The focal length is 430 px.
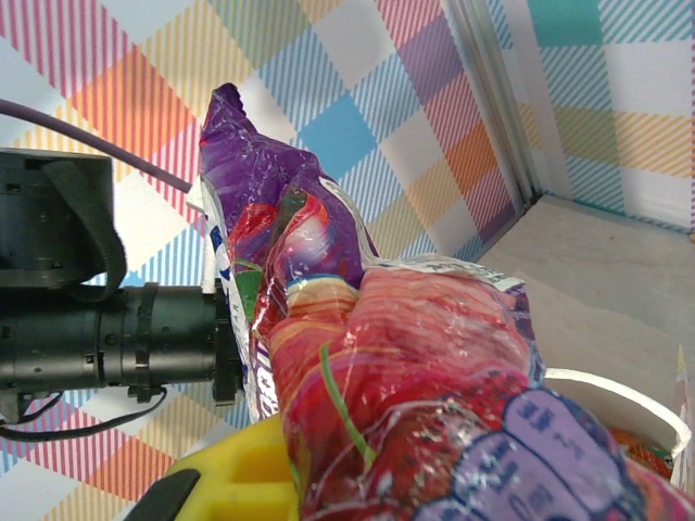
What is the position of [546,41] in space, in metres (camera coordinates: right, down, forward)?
(0.258, -0.278, 0.534)

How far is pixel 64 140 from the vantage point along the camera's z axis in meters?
0.42

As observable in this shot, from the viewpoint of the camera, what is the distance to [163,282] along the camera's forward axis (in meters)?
0.52

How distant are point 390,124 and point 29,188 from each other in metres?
0.49

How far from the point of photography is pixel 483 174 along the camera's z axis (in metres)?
0.72

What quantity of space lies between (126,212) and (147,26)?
0.19 meters

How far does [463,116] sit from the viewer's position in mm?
654

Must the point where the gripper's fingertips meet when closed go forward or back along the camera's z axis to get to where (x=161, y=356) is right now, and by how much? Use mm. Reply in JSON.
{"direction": "forward", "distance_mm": 131}

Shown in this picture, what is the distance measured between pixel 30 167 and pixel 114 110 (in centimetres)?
29.3

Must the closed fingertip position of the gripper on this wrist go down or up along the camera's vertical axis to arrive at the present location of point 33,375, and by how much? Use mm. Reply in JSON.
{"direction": "down", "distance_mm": 20}

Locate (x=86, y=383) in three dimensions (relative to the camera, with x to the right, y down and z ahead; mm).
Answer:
(-132, 63, 217)

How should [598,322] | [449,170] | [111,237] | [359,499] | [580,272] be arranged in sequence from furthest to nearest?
[449,170]
[580,272]
[598,322]
[111,237]
[359,499]

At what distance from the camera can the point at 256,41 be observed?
47.7 cm

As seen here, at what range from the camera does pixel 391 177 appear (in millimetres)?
631

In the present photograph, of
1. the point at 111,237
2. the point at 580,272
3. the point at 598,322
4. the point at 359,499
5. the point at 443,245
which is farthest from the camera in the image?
the point at 443,245

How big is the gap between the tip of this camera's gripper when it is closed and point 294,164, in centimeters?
6.2

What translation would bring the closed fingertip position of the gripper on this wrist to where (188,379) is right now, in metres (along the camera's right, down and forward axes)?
(-0.087, 0.030, 0.142)

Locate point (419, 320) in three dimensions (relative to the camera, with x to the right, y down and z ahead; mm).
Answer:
(12, 9, 65)

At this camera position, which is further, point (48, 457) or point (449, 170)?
point (449, 170)

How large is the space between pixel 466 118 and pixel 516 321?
648 mm

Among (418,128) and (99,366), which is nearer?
(99,366)

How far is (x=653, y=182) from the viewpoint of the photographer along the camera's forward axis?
55.5 cm

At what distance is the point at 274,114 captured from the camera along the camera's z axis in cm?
51.5

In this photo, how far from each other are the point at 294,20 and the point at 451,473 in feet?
1.76

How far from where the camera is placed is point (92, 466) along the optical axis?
0.57 m

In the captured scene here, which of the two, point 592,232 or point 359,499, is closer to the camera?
point 359,499

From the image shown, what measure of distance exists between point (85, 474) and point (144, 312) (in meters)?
0.50
